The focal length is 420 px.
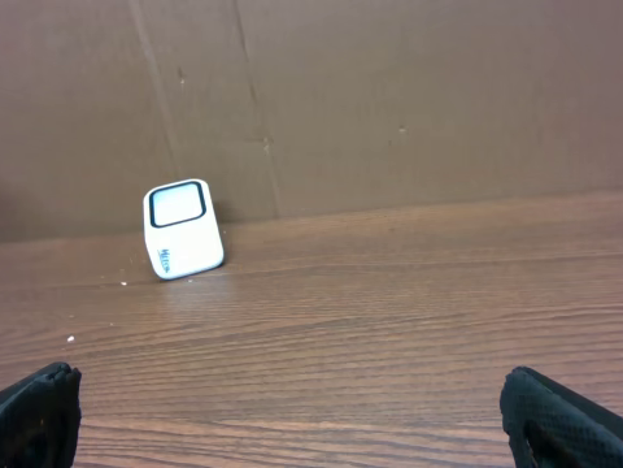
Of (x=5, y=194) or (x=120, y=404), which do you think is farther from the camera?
(x=5, y=194)

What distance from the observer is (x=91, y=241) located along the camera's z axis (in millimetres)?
700

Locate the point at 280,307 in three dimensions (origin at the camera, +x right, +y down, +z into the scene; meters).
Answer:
(-0.032, 0.077, 0.445)

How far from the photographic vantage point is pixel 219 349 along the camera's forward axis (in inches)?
15.66

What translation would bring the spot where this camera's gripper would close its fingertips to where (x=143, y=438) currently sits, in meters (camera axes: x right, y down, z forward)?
(-0.126, 0.121, 0.222)

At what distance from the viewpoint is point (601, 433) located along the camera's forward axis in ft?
0.22

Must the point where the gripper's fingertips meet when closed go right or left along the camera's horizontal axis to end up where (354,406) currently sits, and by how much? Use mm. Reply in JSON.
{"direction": "right", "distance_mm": 35}

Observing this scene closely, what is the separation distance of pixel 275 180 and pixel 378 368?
0.37m

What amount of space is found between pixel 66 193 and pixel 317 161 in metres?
0.43

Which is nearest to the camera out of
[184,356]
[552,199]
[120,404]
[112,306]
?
[120,404]

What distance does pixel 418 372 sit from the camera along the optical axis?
0.34 meters

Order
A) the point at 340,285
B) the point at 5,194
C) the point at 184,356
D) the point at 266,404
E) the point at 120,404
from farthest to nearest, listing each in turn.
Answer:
the point at 5,194 → the point at 340,285 → the point at 184,356 → the point at 120,404 → the point at 266,404

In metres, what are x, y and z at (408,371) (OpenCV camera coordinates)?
(0.077, 0.110, 0.339)

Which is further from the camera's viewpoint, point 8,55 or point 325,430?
point 8,55

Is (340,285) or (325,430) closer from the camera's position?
(325,430)

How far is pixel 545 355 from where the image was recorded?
1.092 feet

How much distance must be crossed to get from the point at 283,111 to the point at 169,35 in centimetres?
18.3

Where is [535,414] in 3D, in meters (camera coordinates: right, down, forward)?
(0.044, 0.035, 0.083)

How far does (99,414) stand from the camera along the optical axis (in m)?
0.34

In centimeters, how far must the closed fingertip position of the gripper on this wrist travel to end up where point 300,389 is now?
26.0

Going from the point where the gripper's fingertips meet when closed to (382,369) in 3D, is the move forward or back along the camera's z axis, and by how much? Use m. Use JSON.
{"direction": "forward", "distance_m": 0.250}

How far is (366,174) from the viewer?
2.017ft

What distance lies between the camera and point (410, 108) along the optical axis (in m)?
0.56

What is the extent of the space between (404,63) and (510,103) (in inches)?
5.77

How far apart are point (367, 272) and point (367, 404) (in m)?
0.19

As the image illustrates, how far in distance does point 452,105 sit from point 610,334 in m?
0.33

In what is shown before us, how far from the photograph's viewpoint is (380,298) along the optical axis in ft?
1.42
